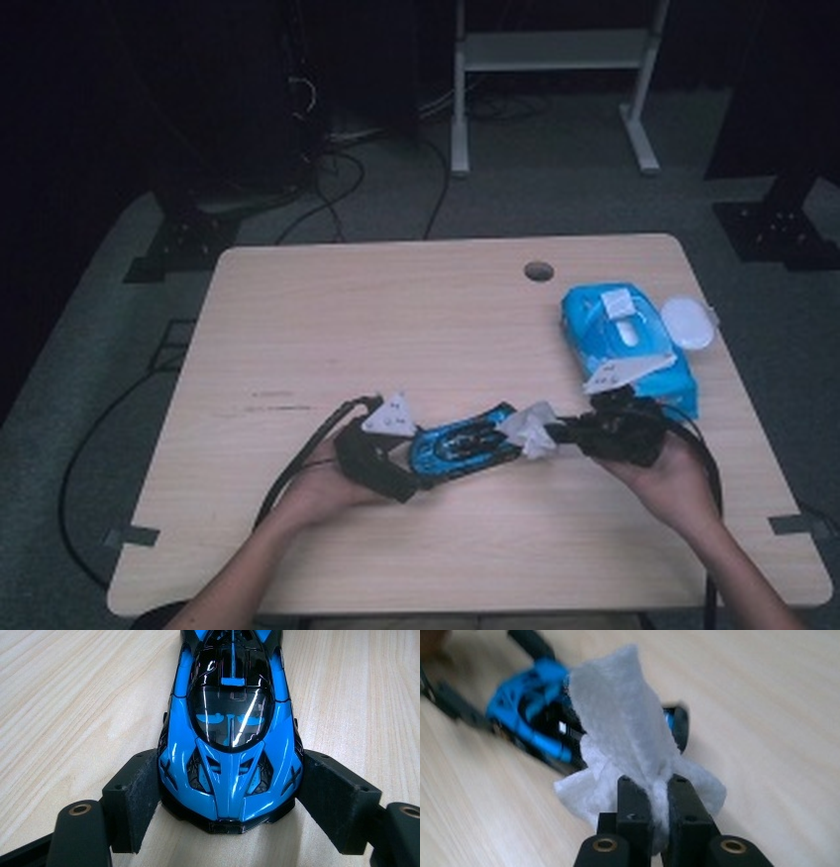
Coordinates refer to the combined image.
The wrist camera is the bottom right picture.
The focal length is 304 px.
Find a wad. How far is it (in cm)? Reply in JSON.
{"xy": [626, 738], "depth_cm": 10.1}
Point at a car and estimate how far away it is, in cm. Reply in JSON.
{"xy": [535, 723], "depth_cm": 19.7}
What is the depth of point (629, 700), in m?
0.096
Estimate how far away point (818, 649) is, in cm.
23.3
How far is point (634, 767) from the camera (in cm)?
10.2
